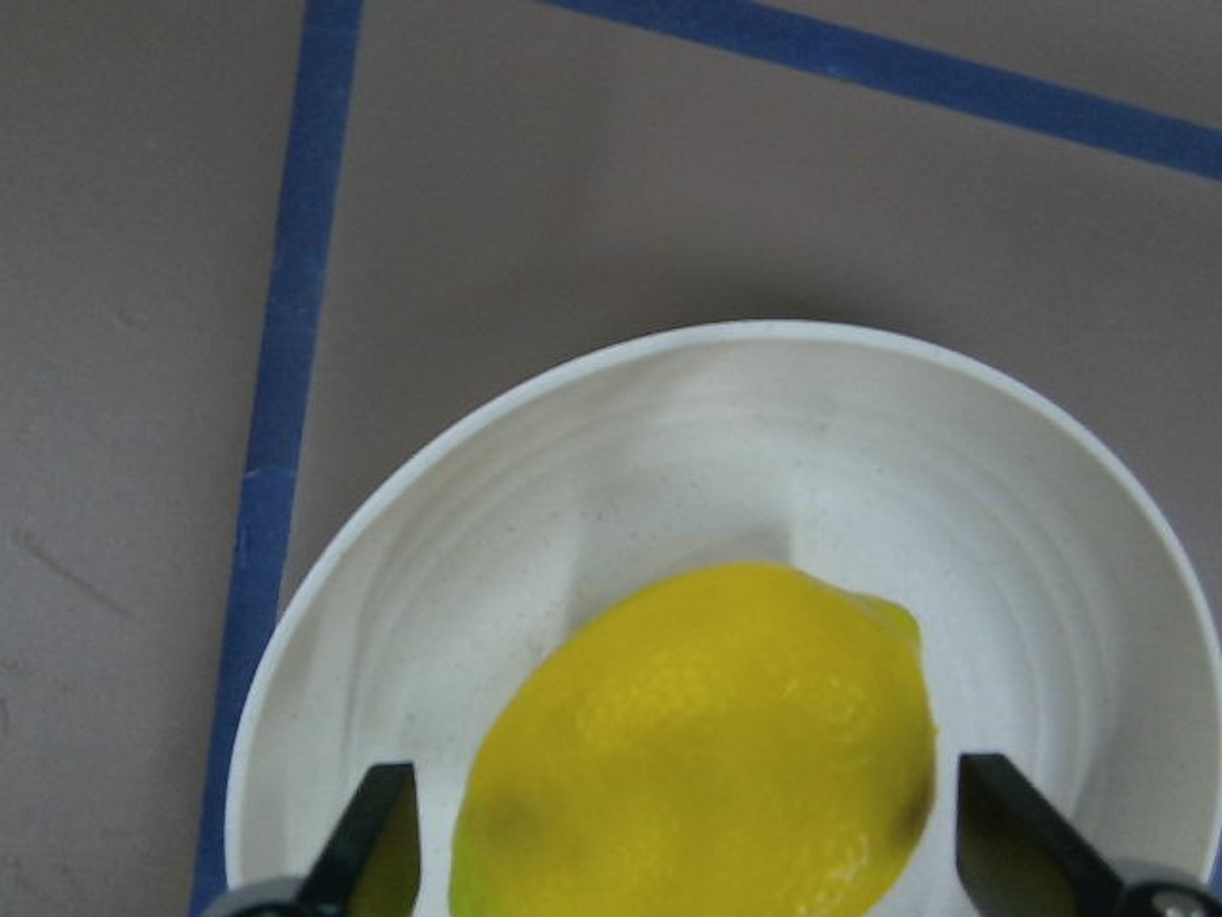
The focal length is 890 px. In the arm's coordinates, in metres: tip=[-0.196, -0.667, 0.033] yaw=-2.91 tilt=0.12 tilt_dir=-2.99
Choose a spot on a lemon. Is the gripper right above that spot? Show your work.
Lemon: at (718, 753)
Spot straight below the gripper: (680, 778)
Gap right in the picture ≈ 0.006 m
Gap up in the picture ≈ 0.008 m
Picture right, in the arm's axes = (cos(yaw), sin(yaw)) = (cos(-2.91), sin(-2.91)) = (-0.973, -0.230)
Picture up, in the arm's axes = (-sin(yaw), cos(yaw)) = (0.230, -0.973)
Move = gap right * picture right + gap up * picture up = 0.006 * (-0.973, -0.230) + 0.008 * (0.230, -0.973) = (-0.004, -0.009) m
Goal = tip + move = (-0.196, -0.667) + (-0.004, -0.009) = (-0.200, -0.676) m
Distance to move = sqrt((-0.004)^2 + (-0.009)^2) = 0.010 m
Lined up (within 0.02 m)? 0.010 < 0.02, so yes
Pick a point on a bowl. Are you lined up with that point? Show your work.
Bowl: at (881, 463)
Spot straight below the gripper: (680, 778)
Gap right in the picture ≈ 0.047 m
Gap up in the picture ≈ 0.053 m
Picture right, in the arm's axes = (cos(yaw), sin(yaw)) = (cos(-2.91), sin(-2.91)) = (-0.973, -0.230)
Picture up, in the arm's axes = (-sin(yaw), cos(yaw)) = (0.230, -0.973)
Move = gap right * picture right + gap up * picture up = 0.047 * (-0.973, -0.230) + 0.053 * (0.230, -0.973) = (-0.034, -0.062) m
Goal = tip + move = (-0.196, -0.667) + (-0.034, -0.062) = (-0.230, -0.729) m
Distance to move = sqrt((-0.034)^2 + (-0.062)^2) = 0.071 m
Lined up (within 0.02 m)? 0.071 >= 0.02, so no
